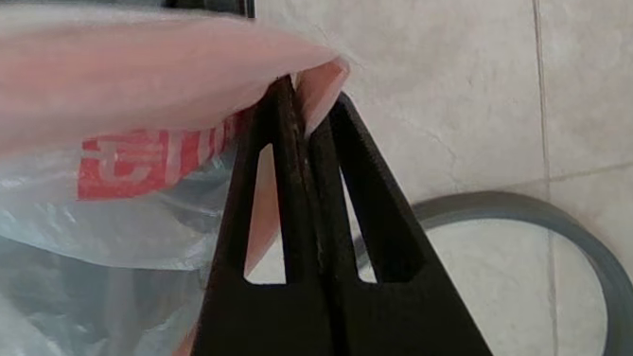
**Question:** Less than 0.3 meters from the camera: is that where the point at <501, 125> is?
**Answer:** No

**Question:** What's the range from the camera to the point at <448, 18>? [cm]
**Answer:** 39

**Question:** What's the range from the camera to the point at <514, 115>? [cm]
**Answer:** 42

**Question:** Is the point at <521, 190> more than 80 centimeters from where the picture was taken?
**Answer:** No

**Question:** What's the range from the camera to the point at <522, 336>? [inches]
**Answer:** 19

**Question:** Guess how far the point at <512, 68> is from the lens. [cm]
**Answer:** 41

